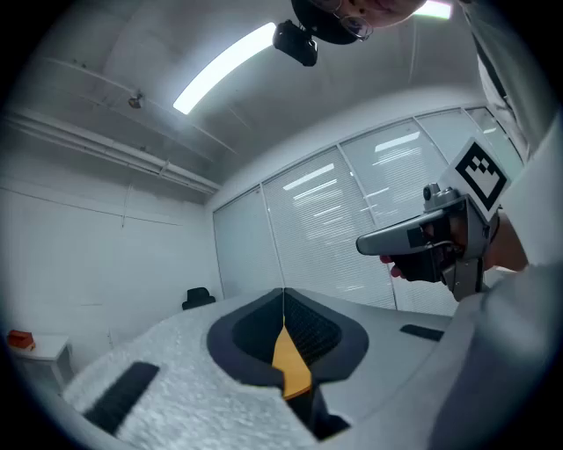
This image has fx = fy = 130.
| distance from camera to the point at column 385, row 214 | 1.1 metres. |
| foreground pick, the point at column 266, row 171 vs the point at column 331, row 193 | The point at column 331, row 193. |
| camera-to-point at column 218, row 190 distance | 2.3 metres. |
| straight-line distance the point at column 331, row 193 to the point at column 370, row 134 | 0.9 metres. |
| the point at column 259, row 275 z-depth | 1.6 metres. |
| the point at column 370, row 134 or the point at column 237, row 235 in front | The point at column 370, row 134. |
| Euclidean the point at column 266, row 171–the point at column 218, row 190 | 1.1 metres. |
